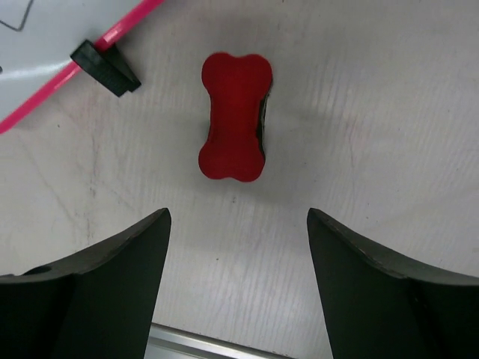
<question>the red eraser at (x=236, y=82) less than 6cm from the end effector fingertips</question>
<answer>no</answer>
